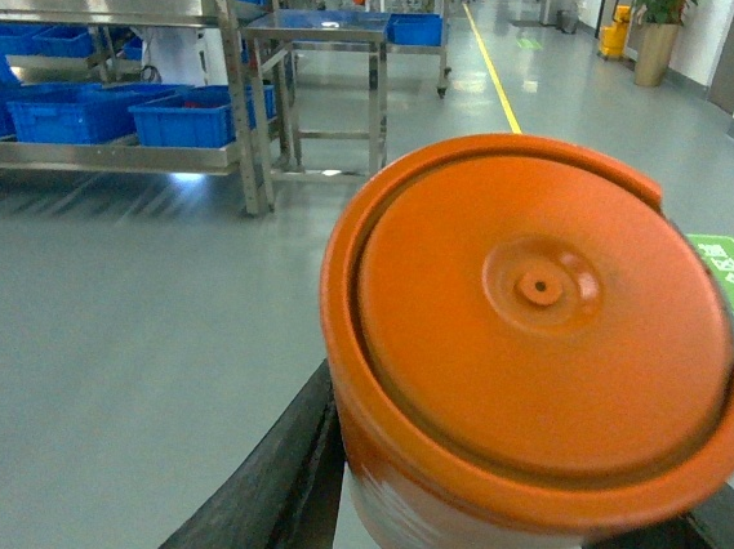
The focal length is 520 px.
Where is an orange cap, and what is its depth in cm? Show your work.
Position in the image: (528, 333)
Edges: (332, 376), (722, 300)
Apparent size = √((722 - 332)² + (376 - 300)²) = 397 px
True size ≈ 4.9 cm
Distance = focal length · true size / apparent size = 520 · 4.9 / 397 = 6.4 cm
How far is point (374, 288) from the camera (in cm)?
6.4
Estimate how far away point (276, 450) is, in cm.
7.0
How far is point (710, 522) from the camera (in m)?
0.066
